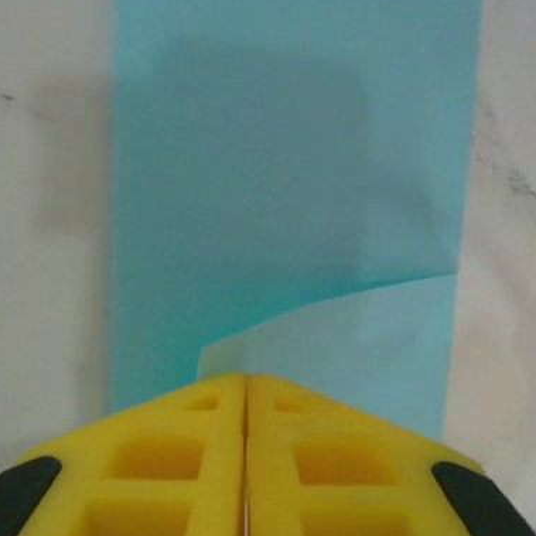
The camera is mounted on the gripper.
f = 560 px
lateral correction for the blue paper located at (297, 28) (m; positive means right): +0.010
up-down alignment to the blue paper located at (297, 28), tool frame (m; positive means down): -0.053
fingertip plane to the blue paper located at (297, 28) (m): 0.052
